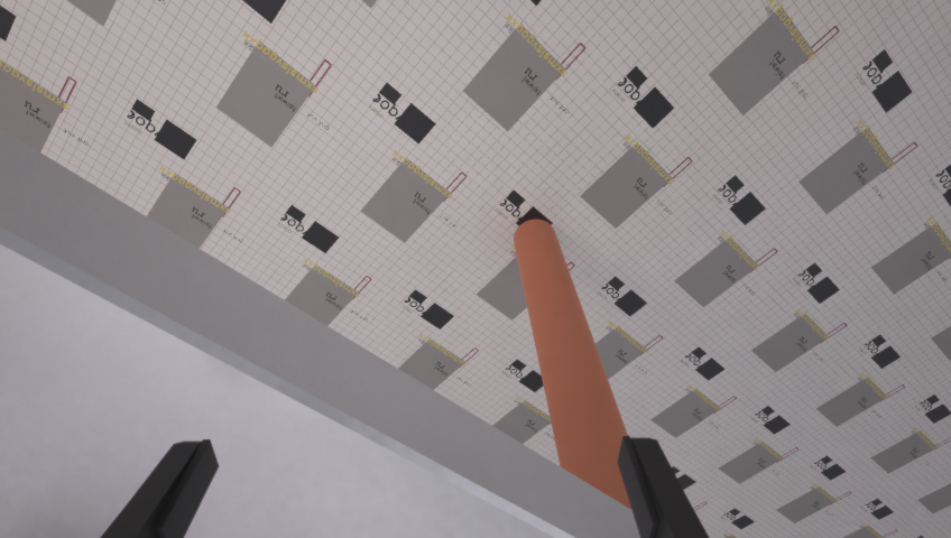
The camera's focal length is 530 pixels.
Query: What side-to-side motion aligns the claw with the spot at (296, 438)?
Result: left 1.3 in
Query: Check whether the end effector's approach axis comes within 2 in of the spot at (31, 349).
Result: no
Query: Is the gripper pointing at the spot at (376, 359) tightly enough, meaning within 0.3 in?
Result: no
